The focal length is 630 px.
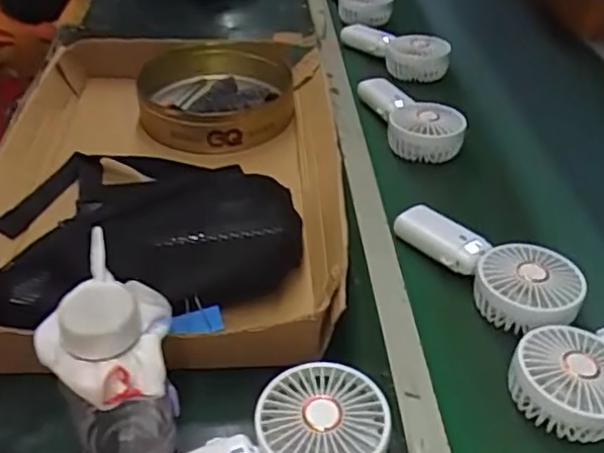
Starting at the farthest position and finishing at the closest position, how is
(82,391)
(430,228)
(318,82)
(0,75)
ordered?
(0,75) → (318,82) → (430,228) → (82,391)

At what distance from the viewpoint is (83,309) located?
1.113 ft

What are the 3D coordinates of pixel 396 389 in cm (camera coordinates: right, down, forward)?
(7.3, 12.6, 48.5)

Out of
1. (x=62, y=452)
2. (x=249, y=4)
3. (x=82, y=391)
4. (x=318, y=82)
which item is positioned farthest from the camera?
(x=249, y=4)

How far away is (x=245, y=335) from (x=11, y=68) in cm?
106.2

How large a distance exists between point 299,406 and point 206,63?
0.541m

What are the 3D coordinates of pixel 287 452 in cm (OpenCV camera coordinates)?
(-0.9, 14.5, 40.0)

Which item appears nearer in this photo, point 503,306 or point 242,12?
point 503,306

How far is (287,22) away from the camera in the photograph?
39.92 inches

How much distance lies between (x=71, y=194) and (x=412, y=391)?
373mm

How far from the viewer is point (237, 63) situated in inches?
31.86

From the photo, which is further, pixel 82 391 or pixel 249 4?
pixel 249 4

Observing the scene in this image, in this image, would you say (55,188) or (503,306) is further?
(55,188)

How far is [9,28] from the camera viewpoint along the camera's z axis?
4.040 ft

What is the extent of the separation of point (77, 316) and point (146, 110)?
41.3 centimetres

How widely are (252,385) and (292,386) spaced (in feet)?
0.207

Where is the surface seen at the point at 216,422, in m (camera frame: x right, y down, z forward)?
(-0.067, 0.153, 0.484)

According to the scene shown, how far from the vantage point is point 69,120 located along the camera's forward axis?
759 millimetres

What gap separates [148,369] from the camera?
0.350 metres

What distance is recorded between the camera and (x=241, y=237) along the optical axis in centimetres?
53.4

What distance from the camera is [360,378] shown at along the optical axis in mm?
435

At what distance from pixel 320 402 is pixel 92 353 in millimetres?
158

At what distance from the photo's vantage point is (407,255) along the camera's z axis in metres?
0.655
